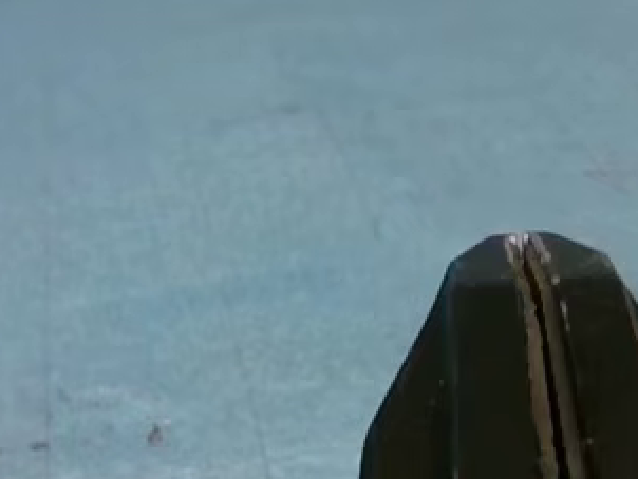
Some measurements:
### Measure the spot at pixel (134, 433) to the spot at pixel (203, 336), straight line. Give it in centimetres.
Estimated: 2.6 centimetres.

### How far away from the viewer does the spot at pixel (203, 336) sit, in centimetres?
Looks like 18.5 centimetres.

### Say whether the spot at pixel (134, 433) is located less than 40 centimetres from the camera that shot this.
yep

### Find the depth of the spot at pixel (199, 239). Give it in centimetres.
The spot at pixel (199, 239) sits about 20.9 centimetres away.

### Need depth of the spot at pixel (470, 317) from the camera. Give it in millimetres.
Its depth is about 77 millimetres.

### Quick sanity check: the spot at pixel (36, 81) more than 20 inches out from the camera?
nope

